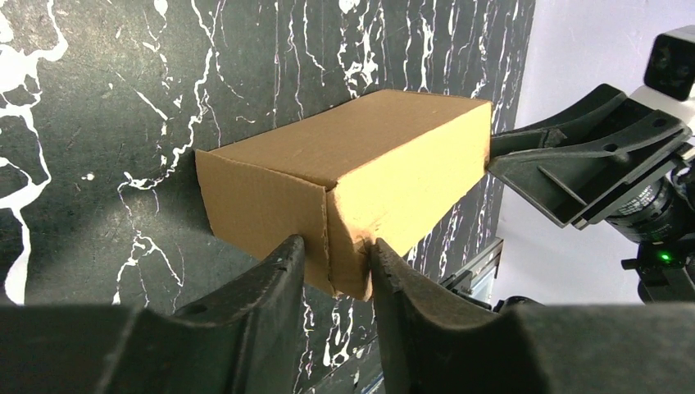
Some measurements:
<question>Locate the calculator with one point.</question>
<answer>There isn't a calculator in this view.</answer>
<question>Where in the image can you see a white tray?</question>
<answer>This photo doesn't show any white tray.</answer>
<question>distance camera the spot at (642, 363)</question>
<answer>About 3.1 centimetres from the camera.</answer>
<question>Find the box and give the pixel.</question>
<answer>(352, 164)</answer>
